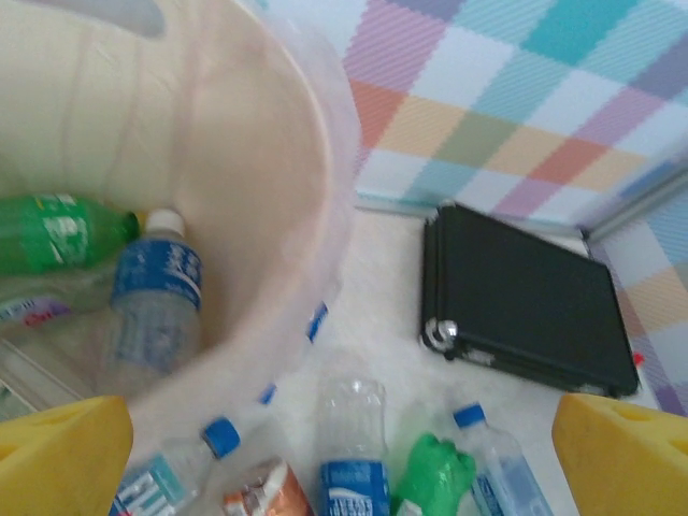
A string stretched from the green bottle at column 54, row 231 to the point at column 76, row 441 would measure 28.7 cm.
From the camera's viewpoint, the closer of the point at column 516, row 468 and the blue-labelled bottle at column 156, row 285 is the blue-labelled bottle at column 156, row 285.
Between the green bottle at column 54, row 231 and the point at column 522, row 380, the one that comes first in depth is the green bottle at column 54, row 231.
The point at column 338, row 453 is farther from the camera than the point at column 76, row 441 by 29.6 cm.
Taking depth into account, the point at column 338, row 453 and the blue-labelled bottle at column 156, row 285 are 21.3 cm apart.
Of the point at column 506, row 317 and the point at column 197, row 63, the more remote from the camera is the point at column 506, row 317.
